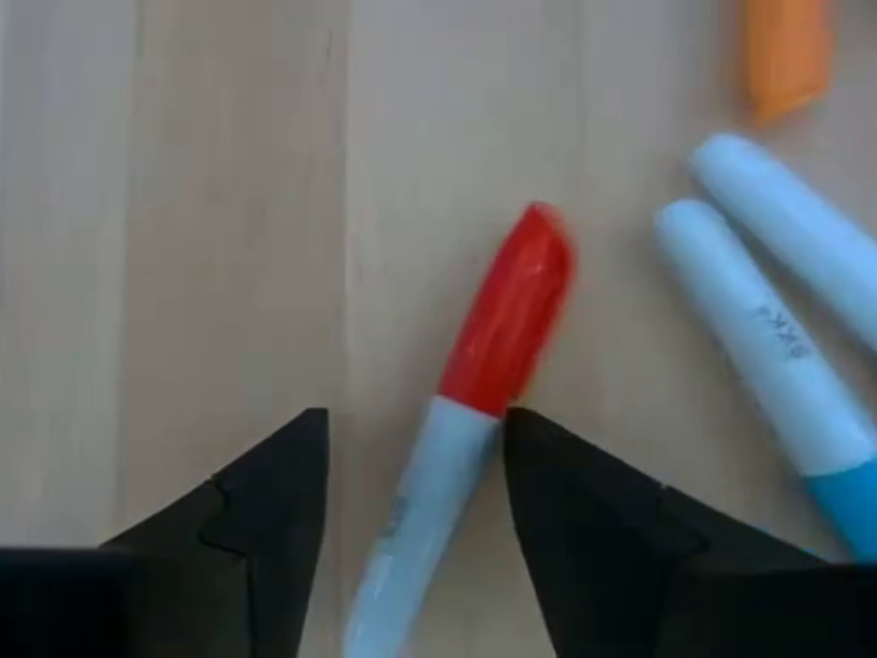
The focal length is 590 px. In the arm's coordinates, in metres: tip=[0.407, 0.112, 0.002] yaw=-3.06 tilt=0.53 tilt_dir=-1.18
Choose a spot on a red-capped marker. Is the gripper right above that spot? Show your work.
Red-capped marker: pixel (479, 395)
Where the gripper would land: (420, 437)
Error right in the image ≈ 0.012 m
Error up in the image ≈ 0.007 m
Image right, in the arm's axes = (cos(yaw), sin(yaw)) = (cos(-3.06), sin(-3.06)) = (-0.997, -0.082)
Image up, in the arm's axes = (-sin(yaw), cos(yaw)) = (0.082, -0.997)
Move = error right * image right + error up * image up = 0.012 * (-0.997, -0.082) + 0.007 * (0.082, -0.997) = (-0.011, -0.008) m
Goal = tip + move = (0.407, 0.112) + (-0.011, -0.008) = (0.396, 0.104) m
Distance to move = sqrt((-0.011)^2 + (-0.008)^2) = 0.014 m
Lined up (within 0.02 m)? 0.014 < 0.02, so yes
